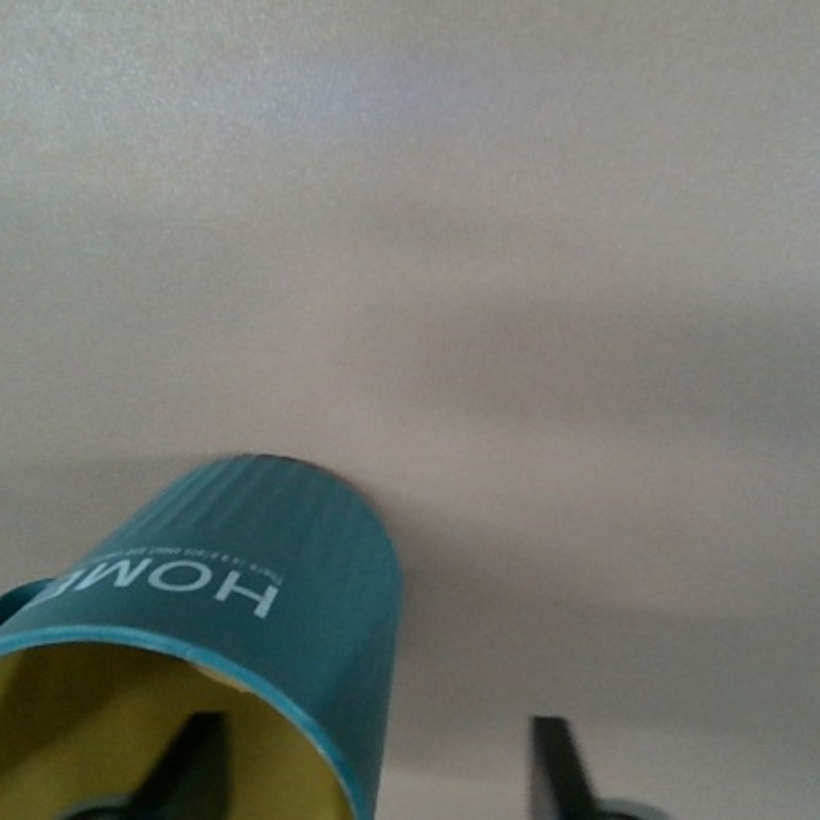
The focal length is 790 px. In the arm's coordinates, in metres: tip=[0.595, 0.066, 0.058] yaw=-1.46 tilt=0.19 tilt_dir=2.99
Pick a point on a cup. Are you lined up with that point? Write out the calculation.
Cup: at (248, 589)
Going straight down, the gripper lands at: (383, 753)
Offset right in the picture ≈ -0.022 m
Offset up in the picture ≈ 0.043 m
Picture right, in the arm's axes = (cos(yaw), sin(yaw)) = (cos(-1.46), sin(-1.46)) = (0.111, -0.994)
Picture up, in the arm's axes = (-sin(yaw), cos(yaw)) = (0.994, 0.111)
Move = offset right × picture right + offset up × picture up = -0.022 × (0.111, -0.994) + 0.043 × (0.994, 0.111) = (0.040, 0.027) m
New position = tip + move = (0.595, 0.066) + (0.040, 0.027) = (0.635, 0.093) m
Length of the move = √(0.040² + 0.027²) = 0.048 m
Lined up (within 0.02 m)? 0.048 ≥ 0.02, so no
